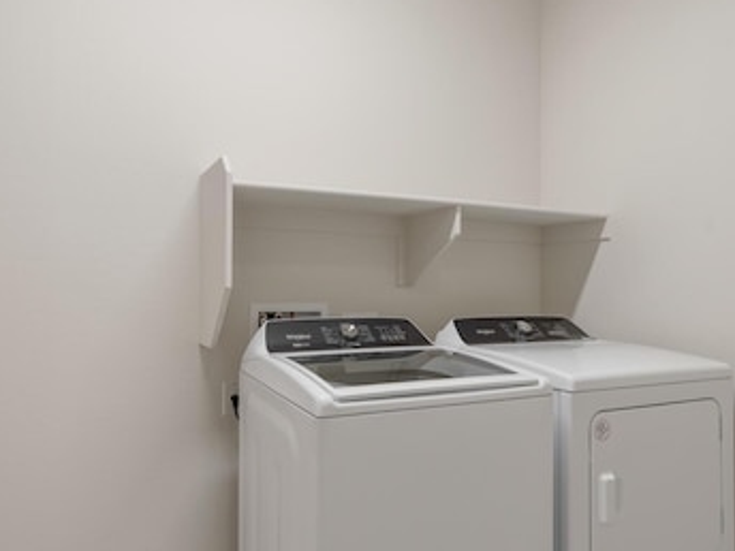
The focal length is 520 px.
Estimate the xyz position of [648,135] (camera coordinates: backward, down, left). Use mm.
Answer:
(-2049, -536, -1060)

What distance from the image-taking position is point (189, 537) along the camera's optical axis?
1691 mm

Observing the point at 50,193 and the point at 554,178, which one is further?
the point at 554,178

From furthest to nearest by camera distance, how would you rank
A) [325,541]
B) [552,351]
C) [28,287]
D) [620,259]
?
1. [620,259]
2. [552,351]
3. [28,287]
4. [325,541]

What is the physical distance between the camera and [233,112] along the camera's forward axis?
1800 mm

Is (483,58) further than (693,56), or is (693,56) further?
(483,58)

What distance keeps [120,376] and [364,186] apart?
1125mm

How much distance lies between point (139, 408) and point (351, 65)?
1490mm

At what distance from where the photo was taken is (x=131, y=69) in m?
1.64

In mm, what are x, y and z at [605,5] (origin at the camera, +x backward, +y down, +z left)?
(-2214, -1125, -975)

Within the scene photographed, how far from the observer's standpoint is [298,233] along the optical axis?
1.91 meters

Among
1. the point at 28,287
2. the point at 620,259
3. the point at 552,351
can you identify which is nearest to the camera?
the point at 28,287

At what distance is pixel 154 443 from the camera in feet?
5.42

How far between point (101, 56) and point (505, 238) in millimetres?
1760

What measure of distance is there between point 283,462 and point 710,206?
1645mm

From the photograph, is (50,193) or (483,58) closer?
(50,193)

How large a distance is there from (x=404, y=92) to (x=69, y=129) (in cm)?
128

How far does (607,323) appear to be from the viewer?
86.4 inches

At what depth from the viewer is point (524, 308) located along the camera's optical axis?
247 centimetres

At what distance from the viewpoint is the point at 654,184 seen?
2022 mm

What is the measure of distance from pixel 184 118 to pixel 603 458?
164 centimetres

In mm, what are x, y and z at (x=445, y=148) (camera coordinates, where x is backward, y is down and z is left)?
(-2254, -551, -323)

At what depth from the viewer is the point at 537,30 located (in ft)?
8.29
